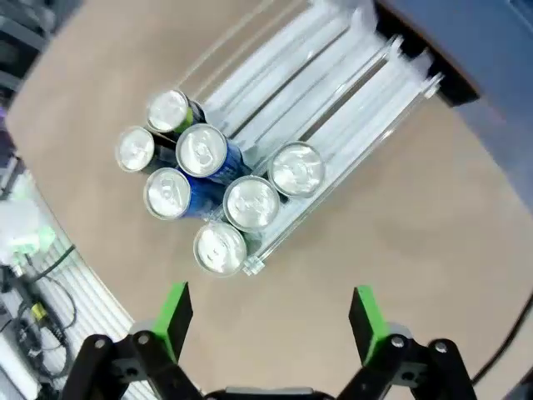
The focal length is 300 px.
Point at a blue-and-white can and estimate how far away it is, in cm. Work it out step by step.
Pixel: (206, 154)
Endpoints: (196, 177), (227, 139)
Size in pixels = √((227 - 196)² + (177 - 139)²) = 49 px
Real size ≈ 4.7 cm
Distance from the camera = focal length · real size / size in pixels = 300 · 4.7 / 49 = 28.8 cm
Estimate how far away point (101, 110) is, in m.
0.453
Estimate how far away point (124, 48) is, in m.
0.445
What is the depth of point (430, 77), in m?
0.367
